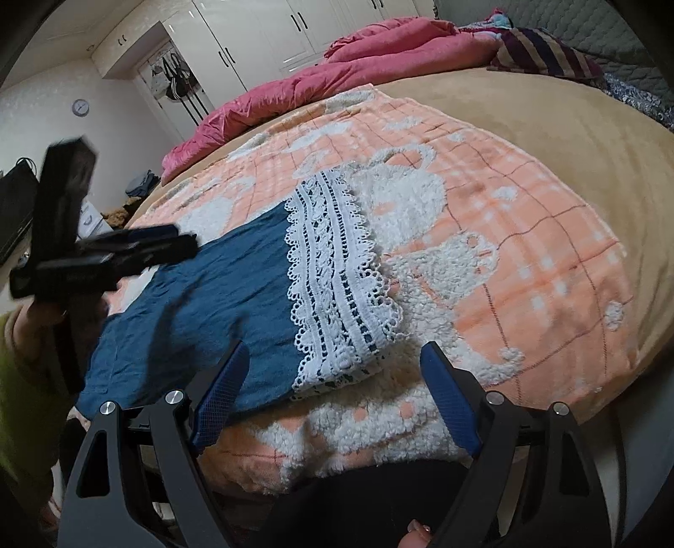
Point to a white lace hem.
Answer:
(328, 281)

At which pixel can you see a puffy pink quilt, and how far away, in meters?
[337,80], 0.732 meters

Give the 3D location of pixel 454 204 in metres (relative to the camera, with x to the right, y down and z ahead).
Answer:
(0.097, -0.060, 0.189)

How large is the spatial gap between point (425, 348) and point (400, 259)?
0.249ft

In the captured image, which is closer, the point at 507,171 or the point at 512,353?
the point at 512,353

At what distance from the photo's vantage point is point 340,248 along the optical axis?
0.165m

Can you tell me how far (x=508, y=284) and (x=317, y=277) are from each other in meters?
0.119

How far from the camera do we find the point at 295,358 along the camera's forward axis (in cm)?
14.7

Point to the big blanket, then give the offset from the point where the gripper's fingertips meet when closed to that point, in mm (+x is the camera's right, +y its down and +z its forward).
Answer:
[526,236], offset (127, -64, 8)

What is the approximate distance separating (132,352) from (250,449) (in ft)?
0.709

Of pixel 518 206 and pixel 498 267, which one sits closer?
pixel 498 267

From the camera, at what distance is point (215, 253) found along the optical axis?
0.276 metres

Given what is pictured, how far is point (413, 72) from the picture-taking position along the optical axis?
2.026 ft

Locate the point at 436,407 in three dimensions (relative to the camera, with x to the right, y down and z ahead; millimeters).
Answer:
(50, 64, 109)

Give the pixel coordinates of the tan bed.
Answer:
(568, 126)

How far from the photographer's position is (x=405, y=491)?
0.301 feet

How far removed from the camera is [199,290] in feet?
0.794

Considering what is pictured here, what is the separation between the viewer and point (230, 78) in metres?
1.880

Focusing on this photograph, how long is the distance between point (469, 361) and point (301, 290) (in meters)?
0.113

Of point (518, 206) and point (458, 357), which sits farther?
point (518, 206)

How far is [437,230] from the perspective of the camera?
17.5 centimetres
